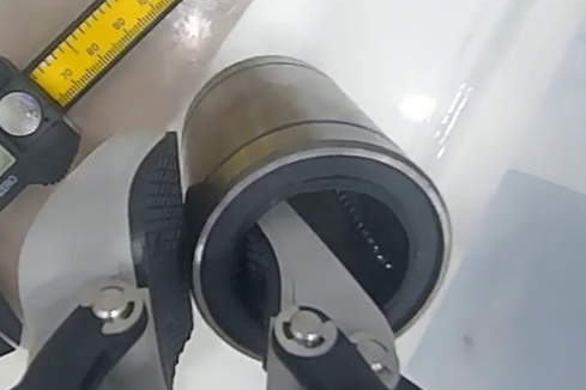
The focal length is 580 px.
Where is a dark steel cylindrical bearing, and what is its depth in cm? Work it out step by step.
Pixel: (271, 130)
Edges: (189, 220), (427, 176)
Apparent size = sqrt((427 - 189)^2 + (220 - 176)^2) = 242 px
Real size ≈ 5.1 cm
Depth = focal length * real size / apparent size = 580 * 5.1 / 242 = 12.2 cm
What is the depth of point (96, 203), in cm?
11.4
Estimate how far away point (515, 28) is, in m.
0.19
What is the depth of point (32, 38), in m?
0.16
